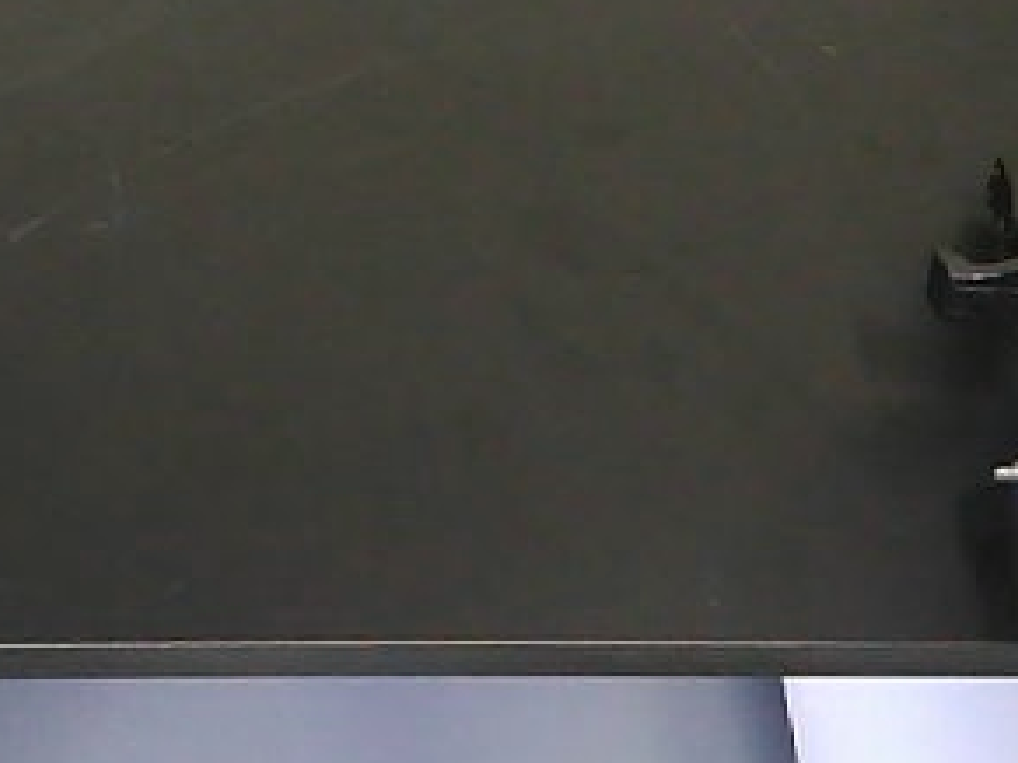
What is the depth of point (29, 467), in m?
0.60
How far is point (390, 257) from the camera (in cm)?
65.5
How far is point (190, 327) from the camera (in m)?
0.63
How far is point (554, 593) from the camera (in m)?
0.57
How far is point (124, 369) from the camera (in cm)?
62.0
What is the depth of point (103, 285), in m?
0.65
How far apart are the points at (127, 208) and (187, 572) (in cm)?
16.1
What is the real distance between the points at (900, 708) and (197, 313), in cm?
62.5
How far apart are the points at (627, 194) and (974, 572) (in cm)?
19.0
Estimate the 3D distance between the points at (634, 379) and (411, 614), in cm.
12.3
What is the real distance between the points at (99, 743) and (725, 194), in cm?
84.8
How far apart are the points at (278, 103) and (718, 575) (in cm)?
26.5
